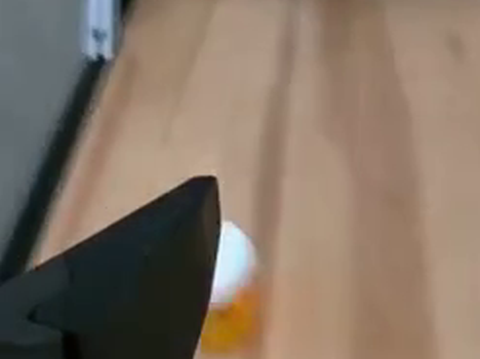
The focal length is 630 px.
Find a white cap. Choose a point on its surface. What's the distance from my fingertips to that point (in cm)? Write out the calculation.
Where the fingertips would meet: pixel (394, 201), depth ≈ 10.9 cm
White cap: pixel (237, 250), depth ≈ 29.7 cm
Ahead = object depth - fingertip depth = 29.7 - 10.9 = 18.8 cm
Right of the fingertips ≈ -5.6 cm
Down from the fingertips ≈ 5.5 cm
Distance = √(ahead² + right² + down²) = √(18.8² + (-5.6)² + 5.5²) = 20.4 cm
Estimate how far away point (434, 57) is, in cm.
49.3
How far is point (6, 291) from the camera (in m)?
0.065
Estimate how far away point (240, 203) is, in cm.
39.7
